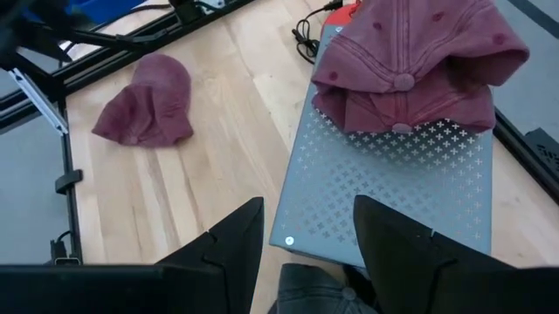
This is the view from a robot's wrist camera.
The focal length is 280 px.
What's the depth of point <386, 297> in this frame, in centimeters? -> Approximately 8.2 cm
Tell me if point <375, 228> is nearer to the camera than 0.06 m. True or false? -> False
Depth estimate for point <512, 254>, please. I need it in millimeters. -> Approximately 383 mm
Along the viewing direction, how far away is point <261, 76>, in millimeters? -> Approximately 582 mm
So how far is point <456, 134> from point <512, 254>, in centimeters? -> Approximately 20.5 cm
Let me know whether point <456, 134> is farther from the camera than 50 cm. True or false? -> False
